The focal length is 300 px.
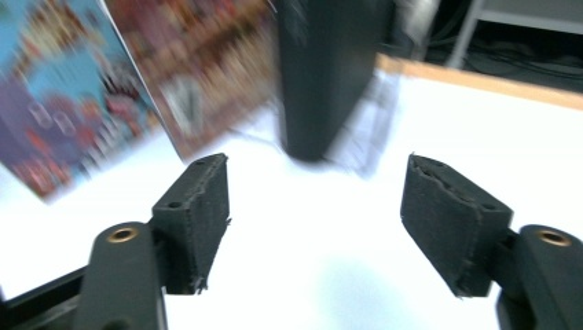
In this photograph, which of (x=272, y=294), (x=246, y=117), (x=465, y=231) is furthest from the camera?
(x=246, y=117)

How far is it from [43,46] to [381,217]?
258 millimetres

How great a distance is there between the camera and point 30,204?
0.764ft

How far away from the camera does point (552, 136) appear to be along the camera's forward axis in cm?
25.7

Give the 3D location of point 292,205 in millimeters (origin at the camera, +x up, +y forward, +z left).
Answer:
(-30, 219, -1)

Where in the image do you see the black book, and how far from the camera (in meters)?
[326,76], 0.187 meters

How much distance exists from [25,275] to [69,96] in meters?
0.126

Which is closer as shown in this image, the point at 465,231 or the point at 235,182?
the point at 465,231

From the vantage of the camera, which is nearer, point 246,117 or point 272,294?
point 272,294

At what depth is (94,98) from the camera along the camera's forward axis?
0.235 m

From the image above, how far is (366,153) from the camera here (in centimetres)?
25.0

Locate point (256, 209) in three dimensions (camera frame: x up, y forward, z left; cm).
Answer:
(-3.3, 21.9, 2.5)

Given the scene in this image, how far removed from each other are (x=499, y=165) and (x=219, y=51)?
24.2 centimetres

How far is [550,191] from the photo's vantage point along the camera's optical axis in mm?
216

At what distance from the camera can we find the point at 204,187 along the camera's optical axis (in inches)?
3.19

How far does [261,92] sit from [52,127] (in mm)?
172

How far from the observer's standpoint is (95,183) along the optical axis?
0.803 feet

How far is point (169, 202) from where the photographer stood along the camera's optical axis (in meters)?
0.073
